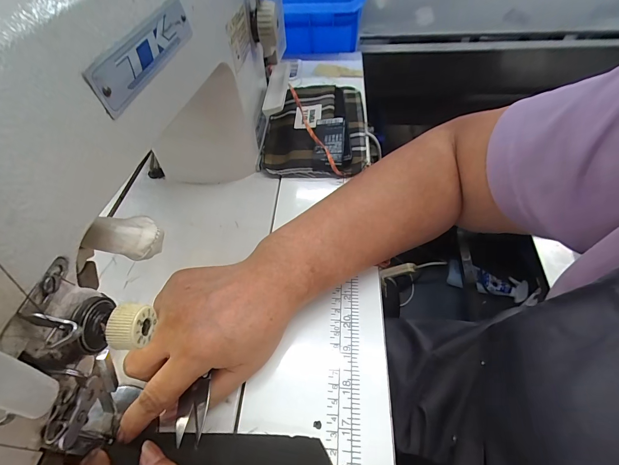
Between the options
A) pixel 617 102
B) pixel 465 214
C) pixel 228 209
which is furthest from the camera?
pixel 228 209

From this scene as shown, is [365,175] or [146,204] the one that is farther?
[146,204]

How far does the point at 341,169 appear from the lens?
369 millimetres

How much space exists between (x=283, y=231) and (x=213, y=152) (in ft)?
0.48

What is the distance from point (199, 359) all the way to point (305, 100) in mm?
373

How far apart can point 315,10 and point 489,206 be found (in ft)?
1.54

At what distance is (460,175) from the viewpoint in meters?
0.28

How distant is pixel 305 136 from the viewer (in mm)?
396

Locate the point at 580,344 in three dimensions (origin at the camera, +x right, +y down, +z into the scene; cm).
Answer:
(16.3, 6.7, 19.0)

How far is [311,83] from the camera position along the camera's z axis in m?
0.50

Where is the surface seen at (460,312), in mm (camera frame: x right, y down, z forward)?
(521, 275, 1090)

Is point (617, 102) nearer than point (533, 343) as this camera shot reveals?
Yes

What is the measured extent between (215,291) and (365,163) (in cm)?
24.0

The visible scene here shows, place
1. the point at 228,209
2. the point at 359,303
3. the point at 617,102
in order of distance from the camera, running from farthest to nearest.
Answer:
1. the point at 228,209
2. the point at 359,303
3. the point at 617,102

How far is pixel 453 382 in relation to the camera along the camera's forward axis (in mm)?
357

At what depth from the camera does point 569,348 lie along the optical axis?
195mm

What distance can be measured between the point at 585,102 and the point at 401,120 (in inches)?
41.13

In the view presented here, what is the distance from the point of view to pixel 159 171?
0.38m

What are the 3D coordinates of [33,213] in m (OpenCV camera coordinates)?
(-0.099, -0.007, 0.113)

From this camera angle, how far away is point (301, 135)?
0.41 metres

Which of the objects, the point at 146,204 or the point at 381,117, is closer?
the point at 146,204

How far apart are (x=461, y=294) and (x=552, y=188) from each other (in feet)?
3.18

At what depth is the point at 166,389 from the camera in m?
0.20
